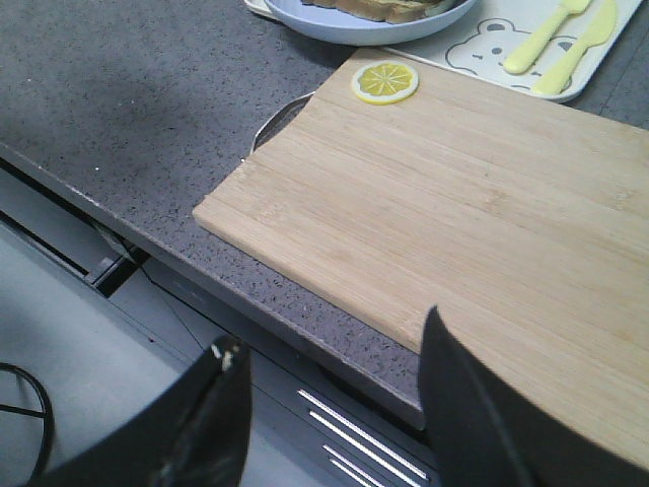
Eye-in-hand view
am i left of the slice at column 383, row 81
yep
